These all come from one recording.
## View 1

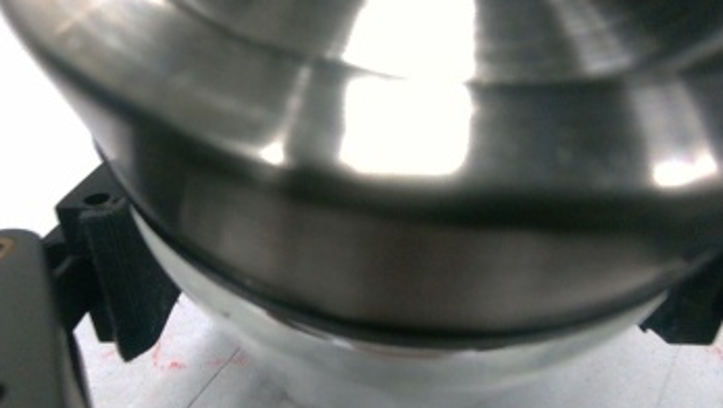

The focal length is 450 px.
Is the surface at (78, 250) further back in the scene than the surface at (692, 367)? No
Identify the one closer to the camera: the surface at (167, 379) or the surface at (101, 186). surface at (101, 186)
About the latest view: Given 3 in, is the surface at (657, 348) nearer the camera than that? No
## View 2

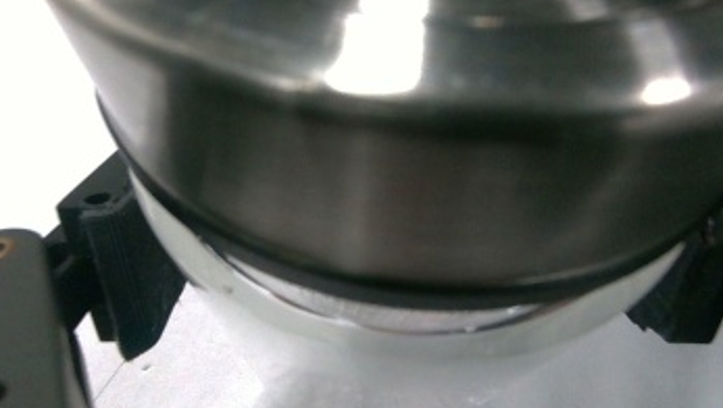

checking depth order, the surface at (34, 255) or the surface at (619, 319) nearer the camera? surface at (34, 255)
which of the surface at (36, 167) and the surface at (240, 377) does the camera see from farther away surface at (36, 167)
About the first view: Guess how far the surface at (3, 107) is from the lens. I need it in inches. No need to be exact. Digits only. 6
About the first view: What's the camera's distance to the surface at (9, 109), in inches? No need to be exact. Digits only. 6
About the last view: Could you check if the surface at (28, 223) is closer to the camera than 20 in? Yes
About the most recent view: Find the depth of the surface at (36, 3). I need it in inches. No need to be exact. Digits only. 10
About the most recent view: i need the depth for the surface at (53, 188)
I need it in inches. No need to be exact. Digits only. 8
